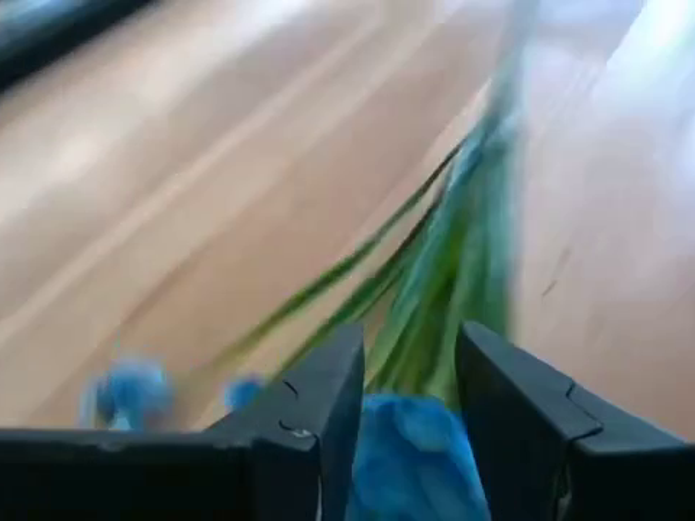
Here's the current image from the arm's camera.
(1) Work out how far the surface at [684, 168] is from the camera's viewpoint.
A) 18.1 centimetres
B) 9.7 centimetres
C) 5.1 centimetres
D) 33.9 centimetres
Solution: A
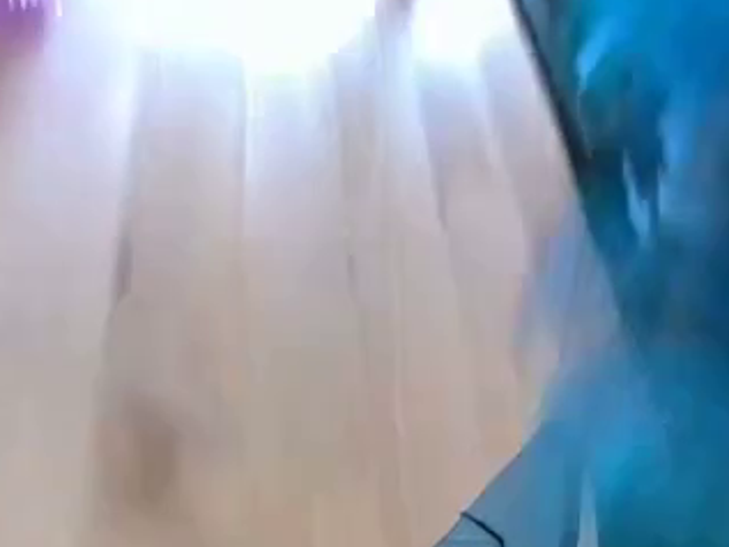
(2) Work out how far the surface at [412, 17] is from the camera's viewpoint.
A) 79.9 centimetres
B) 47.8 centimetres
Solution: B
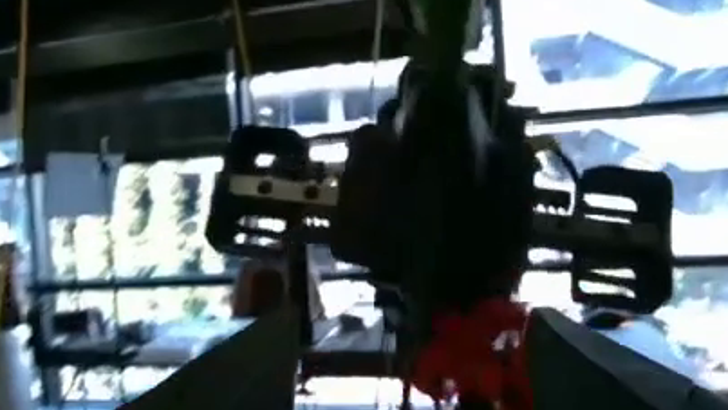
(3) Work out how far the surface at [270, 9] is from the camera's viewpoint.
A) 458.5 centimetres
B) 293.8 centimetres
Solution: B
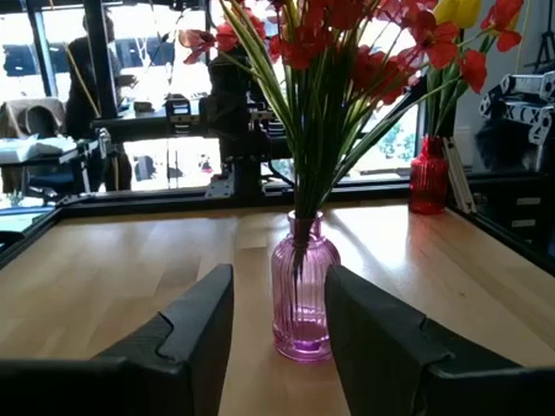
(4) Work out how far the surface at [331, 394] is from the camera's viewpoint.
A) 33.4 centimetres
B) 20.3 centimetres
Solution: A
